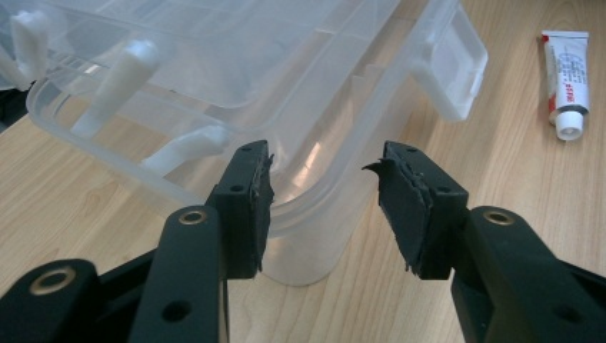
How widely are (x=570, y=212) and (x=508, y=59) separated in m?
0.157

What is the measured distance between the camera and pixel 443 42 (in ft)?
0.575

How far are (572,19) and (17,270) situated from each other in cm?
52.8

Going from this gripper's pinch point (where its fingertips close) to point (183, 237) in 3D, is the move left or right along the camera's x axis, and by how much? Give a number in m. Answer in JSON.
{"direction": "left", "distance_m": 0.035}

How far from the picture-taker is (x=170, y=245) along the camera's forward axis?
64 mm

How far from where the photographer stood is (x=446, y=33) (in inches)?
6.99

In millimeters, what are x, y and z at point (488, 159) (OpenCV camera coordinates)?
(135, -9, 225)

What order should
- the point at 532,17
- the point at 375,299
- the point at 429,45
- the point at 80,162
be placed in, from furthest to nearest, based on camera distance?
1. the point at 532,17
2. the point at 80,162
3. the point at 375,299
4. the point at 429,45

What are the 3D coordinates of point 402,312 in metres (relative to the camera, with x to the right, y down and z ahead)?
(0.056, 0.080, 0.176)

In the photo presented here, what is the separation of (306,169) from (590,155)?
0.656ft

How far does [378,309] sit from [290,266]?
0.184 ft

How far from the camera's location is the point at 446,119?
0.180 meters

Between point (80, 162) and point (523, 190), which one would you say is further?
point (80, 162)

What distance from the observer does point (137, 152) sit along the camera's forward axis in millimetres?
280

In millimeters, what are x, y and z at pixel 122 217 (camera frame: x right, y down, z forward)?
(-142, 36, 242)

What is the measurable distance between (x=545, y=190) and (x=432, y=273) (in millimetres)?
176

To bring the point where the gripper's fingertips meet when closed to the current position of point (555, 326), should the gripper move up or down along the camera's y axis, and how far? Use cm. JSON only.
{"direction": "down", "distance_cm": 2.1}

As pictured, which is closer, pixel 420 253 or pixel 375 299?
pixel 420 253

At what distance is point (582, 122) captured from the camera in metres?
0.212

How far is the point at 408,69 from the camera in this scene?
0.161 meters

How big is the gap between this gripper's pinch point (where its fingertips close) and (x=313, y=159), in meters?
0.134

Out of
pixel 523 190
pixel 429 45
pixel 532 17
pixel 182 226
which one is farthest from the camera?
pixel 532 17

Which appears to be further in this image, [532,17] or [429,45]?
[532,17]

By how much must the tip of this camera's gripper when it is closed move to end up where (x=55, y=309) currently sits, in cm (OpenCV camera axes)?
(-5.1, 2.1, -6.1)

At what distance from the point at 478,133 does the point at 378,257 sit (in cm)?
12.9

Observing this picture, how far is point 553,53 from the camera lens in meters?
0.260

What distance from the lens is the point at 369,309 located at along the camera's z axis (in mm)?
179
